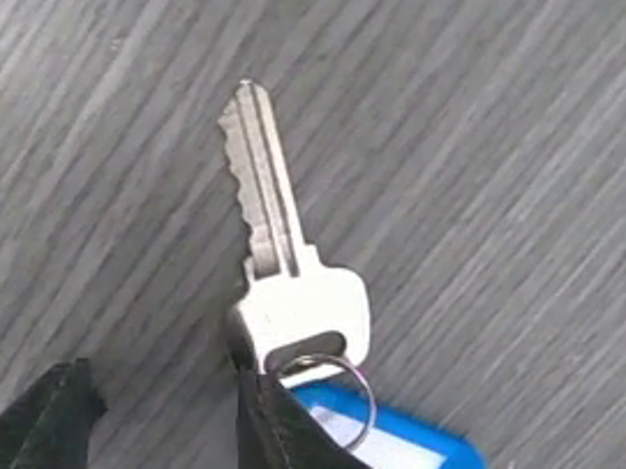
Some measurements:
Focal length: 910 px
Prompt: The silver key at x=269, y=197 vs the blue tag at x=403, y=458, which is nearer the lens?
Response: The silver key.

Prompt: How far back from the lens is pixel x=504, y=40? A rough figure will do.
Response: 14 cm.

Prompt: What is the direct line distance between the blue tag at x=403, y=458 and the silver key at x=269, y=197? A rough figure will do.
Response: 6 cm.

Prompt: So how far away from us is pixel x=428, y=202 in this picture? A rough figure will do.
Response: 15 cm.

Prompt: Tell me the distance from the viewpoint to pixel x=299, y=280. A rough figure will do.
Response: 15 cm.

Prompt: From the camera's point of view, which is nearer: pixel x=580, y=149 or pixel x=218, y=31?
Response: Pixel x=218, y=31.

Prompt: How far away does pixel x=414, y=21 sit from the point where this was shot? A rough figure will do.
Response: 14 cm.

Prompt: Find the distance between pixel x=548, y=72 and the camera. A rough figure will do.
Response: 15 cm.

